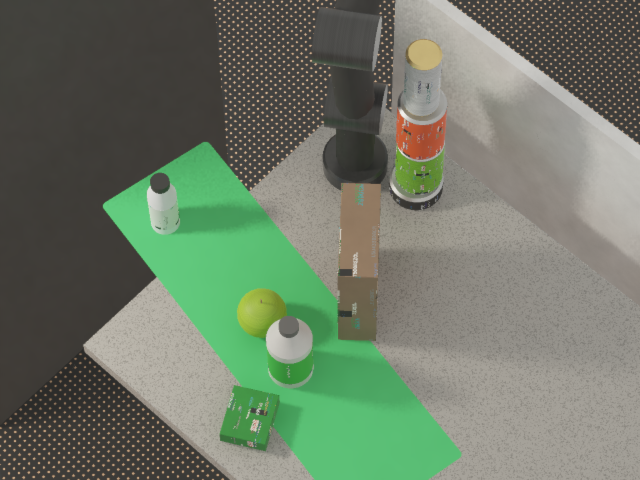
Distance, the box at x=358, y=261 to the bottle at x=290, y=352? 0.17 metres.
Distance, the can at x=422, y=77 to the point at x=402, y=339? 0.44 metres.
Distance, the point at x=247, y=428 to the point at x=284, y=309? 0.19 metres.
Distance, the point at x=433, y=174 to the point at x=407, y=142? 0.11 metres.
